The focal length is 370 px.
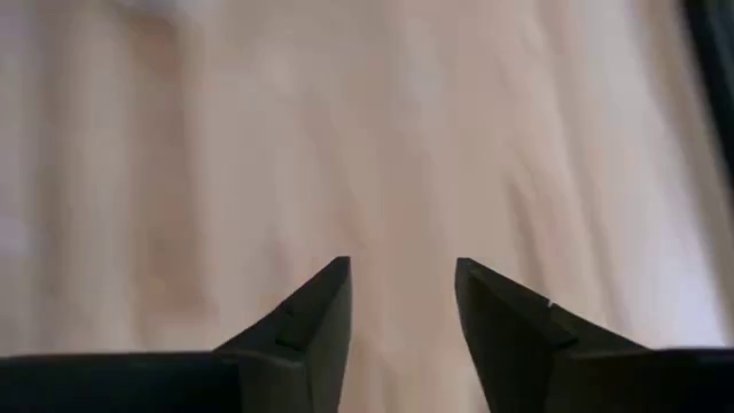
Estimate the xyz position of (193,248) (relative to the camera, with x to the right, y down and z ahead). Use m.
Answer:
(-0.097, 0.022, 0.200)

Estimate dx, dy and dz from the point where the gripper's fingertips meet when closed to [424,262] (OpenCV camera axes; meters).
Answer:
(0.018, 0.011, 0.096)

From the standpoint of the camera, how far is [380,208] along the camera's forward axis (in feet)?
0.682

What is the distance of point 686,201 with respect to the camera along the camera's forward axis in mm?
218

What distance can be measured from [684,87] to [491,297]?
242mm

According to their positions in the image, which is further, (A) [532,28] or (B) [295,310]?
(A) [532,28]

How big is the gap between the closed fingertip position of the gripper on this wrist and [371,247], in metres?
0.096

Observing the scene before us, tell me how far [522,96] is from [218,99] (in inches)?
7.02

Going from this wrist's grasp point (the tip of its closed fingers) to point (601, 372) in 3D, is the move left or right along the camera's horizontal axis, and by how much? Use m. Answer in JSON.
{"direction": "right", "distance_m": 0.020}

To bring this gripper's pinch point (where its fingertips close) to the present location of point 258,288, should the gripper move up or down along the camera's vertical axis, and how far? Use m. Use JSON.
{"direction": "down", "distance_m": 0.024}

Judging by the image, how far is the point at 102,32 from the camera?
0.215 metres

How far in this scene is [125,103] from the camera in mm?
210

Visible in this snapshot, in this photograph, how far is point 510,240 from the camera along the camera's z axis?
0.687 ft

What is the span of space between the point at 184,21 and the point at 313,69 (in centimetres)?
8.3

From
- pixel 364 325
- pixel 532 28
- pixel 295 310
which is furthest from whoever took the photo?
pixel 532 28

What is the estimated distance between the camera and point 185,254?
19.9 centimetres

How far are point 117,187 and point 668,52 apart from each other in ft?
1.108

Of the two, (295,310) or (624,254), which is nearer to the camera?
(295,310)

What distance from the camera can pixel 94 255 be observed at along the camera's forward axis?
0.646 ft

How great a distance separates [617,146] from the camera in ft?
0.724

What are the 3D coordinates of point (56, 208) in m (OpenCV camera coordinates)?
(-0.171, 0.000, 0.199)

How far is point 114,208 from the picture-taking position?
0.201 m

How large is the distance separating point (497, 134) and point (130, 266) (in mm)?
216

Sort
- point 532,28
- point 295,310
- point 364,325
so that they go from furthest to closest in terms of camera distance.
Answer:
point 532,28, point 364,325, point 295,310

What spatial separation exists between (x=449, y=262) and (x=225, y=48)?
179 mm

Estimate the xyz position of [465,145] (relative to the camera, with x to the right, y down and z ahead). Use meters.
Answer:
(0.053, -0.036, 0.216)
